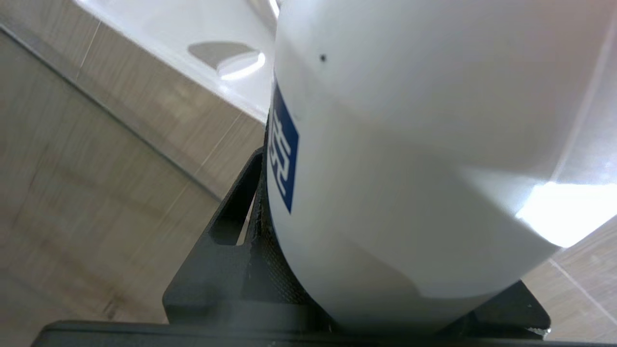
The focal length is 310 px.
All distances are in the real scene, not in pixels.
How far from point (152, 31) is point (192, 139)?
16.16 inches

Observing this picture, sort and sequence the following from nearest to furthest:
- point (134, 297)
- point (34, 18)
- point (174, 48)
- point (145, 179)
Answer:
1. point (174, 48)
2. point (34, 18)
3. point (145, 179)
4. point (134, 297)

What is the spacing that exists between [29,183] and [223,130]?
0.533m

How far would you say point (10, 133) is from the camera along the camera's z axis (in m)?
0.674

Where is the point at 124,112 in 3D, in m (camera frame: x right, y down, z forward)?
(-0.376, -0.120, 0.623)

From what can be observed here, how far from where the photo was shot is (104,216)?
771 millimetres

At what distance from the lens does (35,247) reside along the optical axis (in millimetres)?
846

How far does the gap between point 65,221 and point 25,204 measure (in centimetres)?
10.1

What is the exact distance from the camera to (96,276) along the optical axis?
2.889 feet

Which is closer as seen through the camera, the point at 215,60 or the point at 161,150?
the point at 215,60

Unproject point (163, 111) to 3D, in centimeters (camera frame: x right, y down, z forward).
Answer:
(-29.4, -12.1, 61.6)

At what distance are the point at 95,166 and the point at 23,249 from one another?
1.375 feet

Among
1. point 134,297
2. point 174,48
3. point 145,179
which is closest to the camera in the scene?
point 174,48

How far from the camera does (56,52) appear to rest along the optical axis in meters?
0.576

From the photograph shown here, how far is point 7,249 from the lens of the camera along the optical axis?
33.78 inches

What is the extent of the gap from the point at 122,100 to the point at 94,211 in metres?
0.332

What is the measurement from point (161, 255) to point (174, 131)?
14.71 inches

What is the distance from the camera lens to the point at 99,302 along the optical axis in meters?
0.931

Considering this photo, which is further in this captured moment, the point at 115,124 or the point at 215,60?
the point at 115,124

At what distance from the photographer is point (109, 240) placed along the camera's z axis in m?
0.809

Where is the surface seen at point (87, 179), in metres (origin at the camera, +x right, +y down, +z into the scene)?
(-0.522, 0.018, 0.718)

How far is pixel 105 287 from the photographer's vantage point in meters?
0.899

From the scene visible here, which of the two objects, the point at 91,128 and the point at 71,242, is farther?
the point at 71,242
